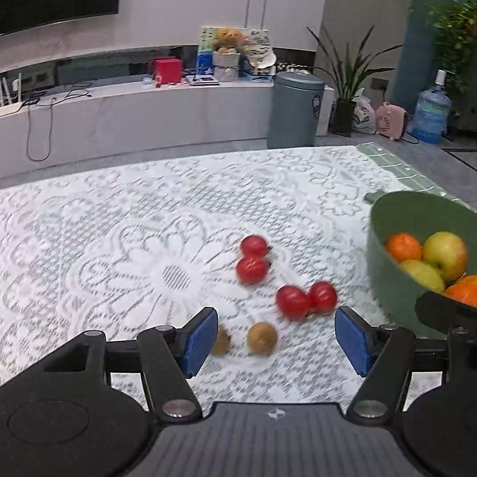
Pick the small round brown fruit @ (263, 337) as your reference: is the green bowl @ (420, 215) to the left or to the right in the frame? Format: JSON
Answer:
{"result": "right"}
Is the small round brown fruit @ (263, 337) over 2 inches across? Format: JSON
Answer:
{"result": false}
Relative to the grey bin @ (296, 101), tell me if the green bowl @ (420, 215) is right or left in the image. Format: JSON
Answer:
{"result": "right"}
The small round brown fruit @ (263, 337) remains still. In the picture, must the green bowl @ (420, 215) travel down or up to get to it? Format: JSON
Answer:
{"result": "down"}
